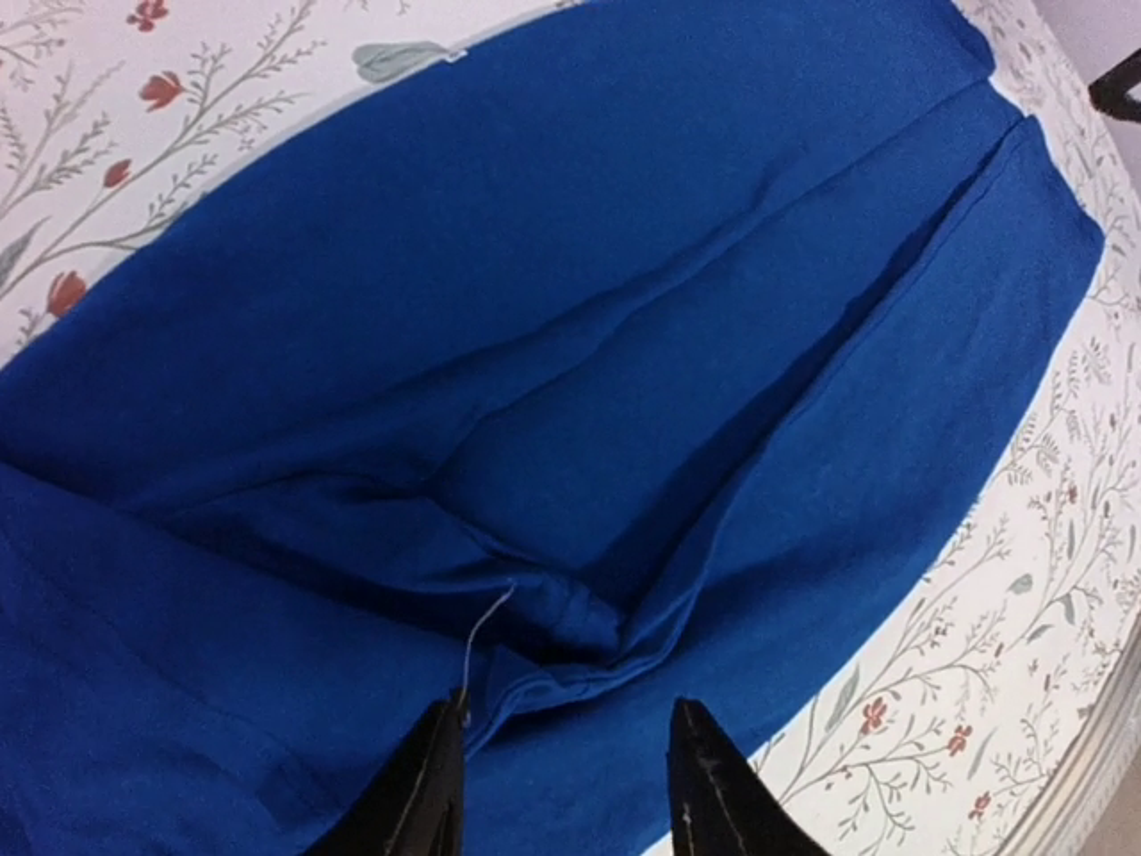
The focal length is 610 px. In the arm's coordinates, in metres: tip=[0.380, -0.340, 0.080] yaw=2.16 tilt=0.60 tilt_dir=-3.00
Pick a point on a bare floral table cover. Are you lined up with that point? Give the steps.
Bare floral table cover: at (132, 102)
Going straight down, the gripper lands at: (498, 635)
Error right in the picture: about -0.126 m
Error up in the picture: about 0.160 m
Picture right, in the arm's axes = (cos(yaw), sin(yaw)) = (cos(2.16), sin(2.16)) = (-0.556, 0.831)
Picture up, in the arm's axes = (-sin(yaw), cos(yaw)) = (-0.831, -0.556)
Move = error right * picture right + error up * picture up = -0.126 * (-0.556, 0.831) + 0.160 * (-0.831, -0.556) = (-0.063, -0.194) m
New position = tip + move = (0.380, -0.340) + (-0.063, -0.194) = (0.317, -0.534) m
Distance to move = sqrt((-0.063)^2 + (-0.194)^2) = 0.204 m
Lined up (within 0.02 m)? 0.204 >= 0.02, so no
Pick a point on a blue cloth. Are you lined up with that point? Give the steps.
Blue cloth: at (660, 304)
Going straight down, the gripper lands at: (498, 635)
Error right in the picture: about 0.052 m
Error up in the picture: about 0.096 m
Picture right, in the arm's axes = (cos(yaw), sin(yaw)) = (cos(2.16), sin(2.16)) = (-0.556, 0.831)
Picture up, in the arm's axes = (-sin(yaw), cos(yaw)) = (-0.831, -0.556)
Move = error right * picture right + error up * picture up = 0.052 * (-0.556, 0.831) + 0.096 * (-0.831, -0.556) = (-0.109, -0.010) m
New position = tip + move = (0.380, -0.340) + (-0.109, -0.010) = (0.271, -0.350) m
Distance to move = sqrt((-0.109)^2 + (-0.010)^2) = 0.109 m
Lined up (within 0.02 m)? 0.109 >= 0.02, so no
